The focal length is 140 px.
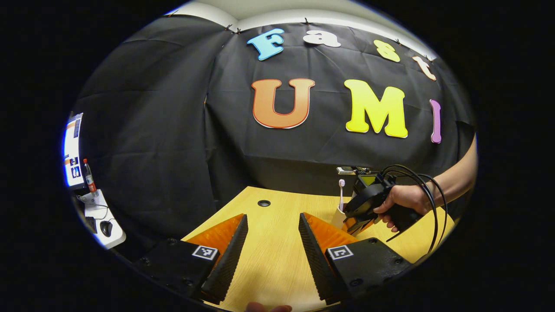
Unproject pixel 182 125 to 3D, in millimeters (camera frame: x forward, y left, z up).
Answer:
(481, 415, 157)

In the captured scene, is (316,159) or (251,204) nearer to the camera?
(251,204)

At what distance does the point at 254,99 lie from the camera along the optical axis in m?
0.599

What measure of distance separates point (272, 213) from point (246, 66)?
2.641 ft

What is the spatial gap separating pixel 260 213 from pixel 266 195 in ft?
0.522

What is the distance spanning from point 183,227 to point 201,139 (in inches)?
20.70

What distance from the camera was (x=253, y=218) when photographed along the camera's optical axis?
384mm

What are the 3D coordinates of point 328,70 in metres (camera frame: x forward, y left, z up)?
(0.516, -0.252, 0.486)

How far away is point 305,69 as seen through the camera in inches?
21.43

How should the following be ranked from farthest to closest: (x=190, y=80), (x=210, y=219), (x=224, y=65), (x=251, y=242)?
(x=224, y=65)
(x=190, y=80)
(x=210, y=219)
(x=251, y=242)

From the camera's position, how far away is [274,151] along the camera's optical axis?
607 mm

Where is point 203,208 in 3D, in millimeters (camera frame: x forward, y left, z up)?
(596, 386, -300)

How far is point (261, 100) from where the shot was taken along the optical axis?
0.592 m

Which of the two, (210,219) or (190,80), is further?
(190,80)

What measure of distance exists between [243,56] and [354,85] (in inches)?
24.58

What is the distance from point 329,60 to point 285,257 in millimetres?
898

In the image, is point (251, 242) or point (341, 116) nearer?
point (251, 242)

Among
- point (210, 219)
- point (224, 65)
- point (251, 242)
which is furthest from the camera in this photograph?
point (224, 65)

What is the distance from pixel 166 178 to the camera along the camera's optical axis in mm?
437

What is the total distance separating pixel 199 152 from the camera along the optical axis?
0.576 m

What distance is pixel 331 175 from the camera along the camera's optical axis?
1.902 ft

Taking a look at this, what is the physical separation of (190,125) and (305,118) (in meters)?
0.518

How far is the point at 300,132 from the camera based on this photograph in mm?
581
